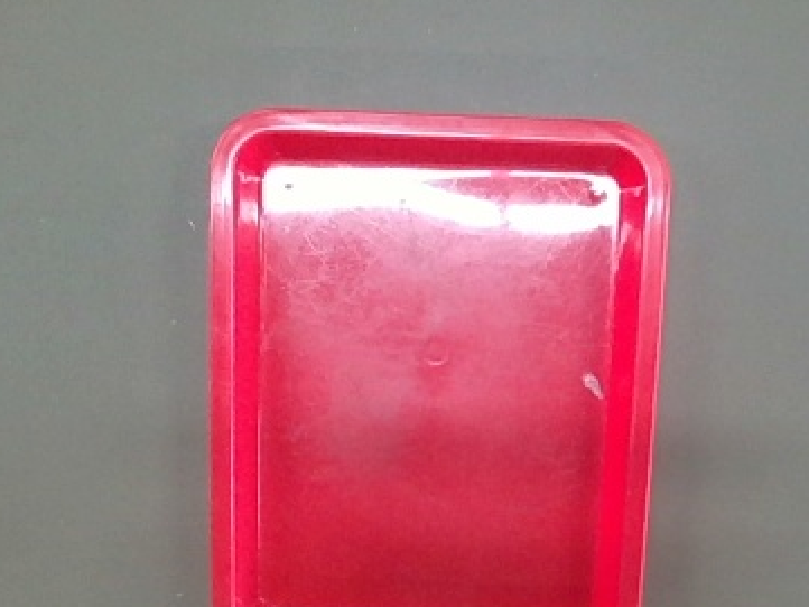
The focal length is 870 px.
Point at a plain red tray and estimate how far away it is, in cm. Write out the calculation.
Pixel: (438, 285)
Edge pixels: (211, 383), (652, 399)
Span in the image = √((652 - 211)² + (399 - 383)²) = 441 px
Actual span ≈ 26.3 cm
Depth = focal length · actual span / span in the image = 870 · 26.3 / 441 = 51.9 cm
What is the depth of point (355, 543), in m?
0.559
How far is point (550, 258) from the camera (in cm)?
53.1
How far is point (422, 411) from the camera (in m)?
0.546
